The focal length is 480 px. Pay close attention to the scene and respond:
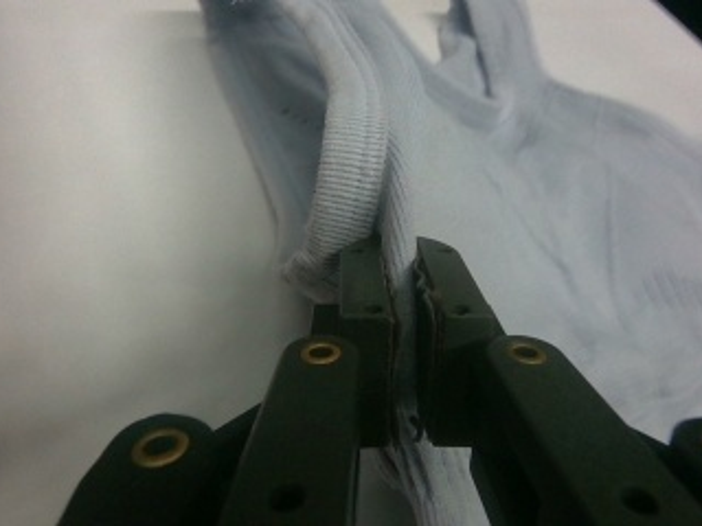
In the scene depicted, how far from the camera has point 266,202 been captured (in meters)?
0.197

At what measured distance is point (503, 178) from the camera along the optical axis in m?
0.249

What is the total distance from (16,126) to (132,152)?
42 mm

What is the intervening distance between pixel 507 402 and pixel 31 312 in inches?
5.72

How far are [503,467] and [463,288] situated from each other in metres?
0.033

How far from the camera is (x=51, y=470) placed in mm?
127

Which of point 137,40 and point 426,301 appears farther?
point 137,40

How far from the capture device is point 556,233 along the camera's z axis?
240 mm

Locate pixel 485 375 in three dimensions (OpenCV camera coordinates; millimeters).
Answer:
(20, 17, 72)

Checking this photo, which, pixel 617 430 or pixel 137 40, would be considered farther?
pixel 137 40

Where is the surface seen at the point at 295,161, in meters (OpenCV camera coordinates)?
(-0.024, -0.045, 0.210)

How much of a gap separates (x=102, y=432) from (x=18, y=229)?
0.076 meters

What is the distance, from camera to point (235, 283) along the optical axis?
17.3 cm

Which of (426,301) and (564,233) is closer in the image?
(426,301)

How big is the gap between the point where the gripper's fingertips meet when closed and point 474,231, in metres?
0.122

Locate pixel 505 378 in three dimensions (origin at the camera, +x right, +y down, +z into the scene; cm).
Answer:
(2.2, 1.6, 6.7)

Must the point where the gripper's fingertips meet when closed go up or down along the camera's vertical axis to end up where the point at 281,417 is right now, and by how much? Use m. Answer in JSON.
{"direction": "down", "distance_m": 0.017}

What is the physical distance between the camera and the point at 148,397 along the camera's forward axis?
5.69 inches

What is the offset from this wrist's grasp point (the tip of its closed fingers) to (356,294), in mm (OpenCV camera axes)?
(-9, 4, -24)

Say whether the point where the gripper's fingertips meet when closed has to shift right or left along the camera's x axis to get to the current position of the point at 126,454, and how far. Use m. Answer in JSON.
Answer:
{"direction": "left", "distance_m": 0.037}

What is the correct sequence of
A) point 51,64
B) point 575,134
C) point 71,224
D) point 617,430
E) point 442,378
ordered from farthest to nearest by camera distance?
point 575,134, point 51,64, point 71,224, point 442,378, point 617,430

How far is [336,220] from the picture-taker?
11.9 centimetres

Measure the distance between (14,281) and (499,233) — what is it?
19.4 cm

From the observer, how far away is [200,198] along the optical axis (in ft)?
0.617

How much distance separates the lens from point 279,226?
0.192m

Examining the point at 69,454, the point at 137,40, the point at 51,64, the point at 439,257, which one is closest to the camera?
the point at 439,257

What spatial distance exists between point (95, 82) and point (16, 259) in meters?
0.090
